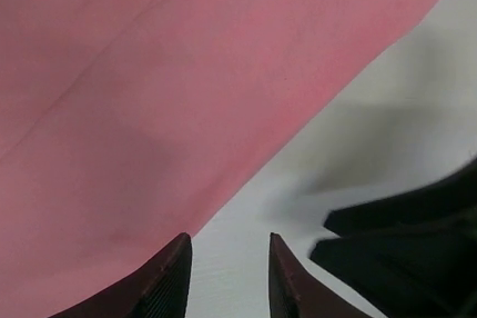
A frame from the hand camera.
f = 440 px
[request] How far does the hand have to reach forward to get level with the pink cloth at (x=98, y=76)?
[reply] 8.2 cm.
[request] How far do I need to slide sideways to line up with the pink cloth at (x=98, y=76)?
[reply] 6.1 cm to the left.
